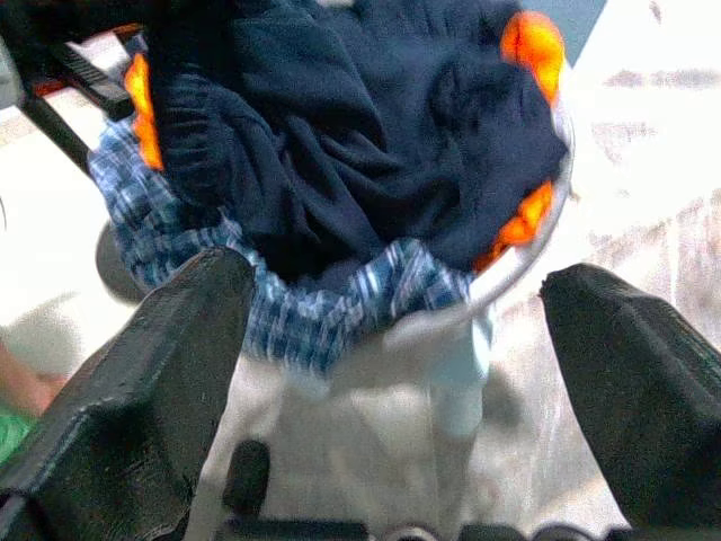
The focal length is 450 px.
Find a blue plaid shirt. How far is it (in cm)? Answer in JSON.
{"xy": [301, 329], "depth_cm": 24.1}
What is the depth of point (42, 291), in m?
1.01
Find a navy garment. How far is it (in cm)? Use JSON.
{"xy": [356, 129], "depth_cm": 28.0}
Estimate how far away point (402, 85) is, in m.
0.31
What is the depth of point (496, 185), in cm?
28.1
